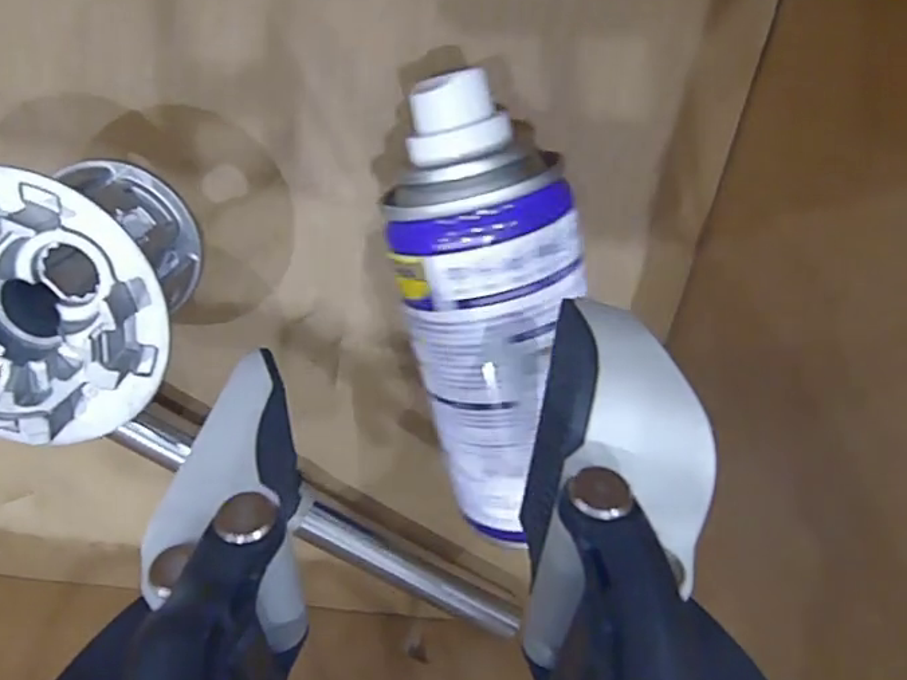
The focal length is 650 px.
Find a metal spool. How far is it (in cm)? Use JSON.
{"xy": [12, 305], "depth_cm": 13.3}
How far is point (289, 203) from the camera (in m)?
0.17
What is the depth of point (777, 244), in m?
0.15
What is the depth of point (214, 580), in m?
0.08
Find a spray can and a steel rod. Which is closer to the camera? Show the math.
Spray can: pixel (479, 247), depth ~ 14.1 cm
Steel rod: pixel (379, 539), depth ~ 20.9 cm
Compare the depths: 14.1 < 20.9
Closer: spray can
